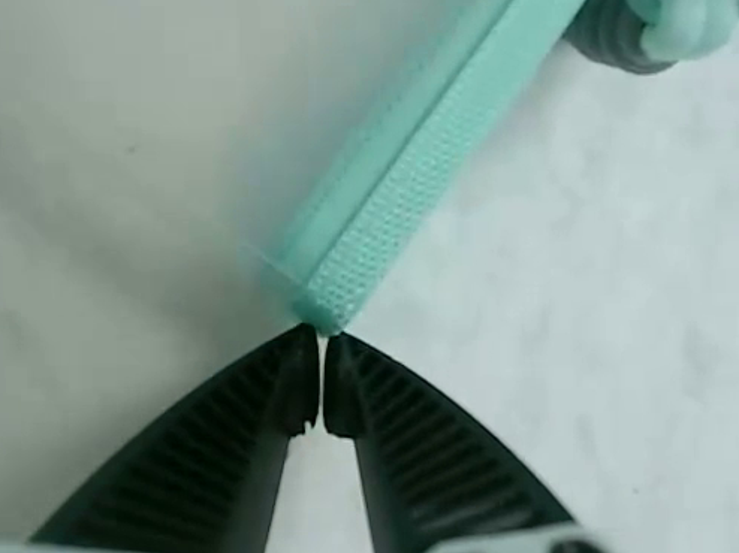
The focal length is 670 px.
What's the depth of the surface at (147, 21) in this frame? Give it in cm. 13.7 cm
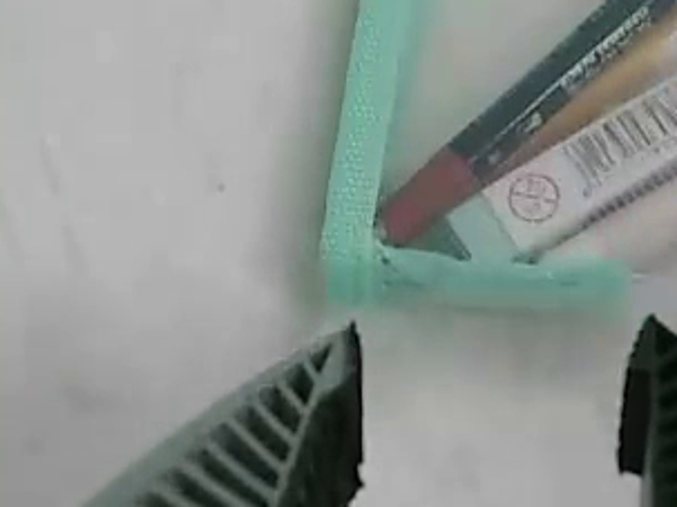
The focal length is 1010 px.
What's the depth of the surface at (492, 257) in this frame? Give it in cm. 21.7 cm
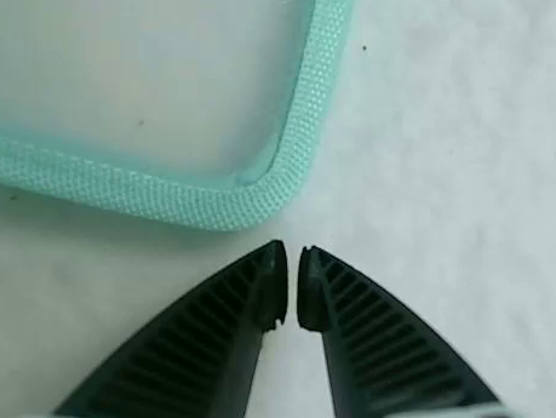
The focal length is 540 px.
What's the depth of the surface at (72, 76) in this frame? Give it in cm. 16.0 cm
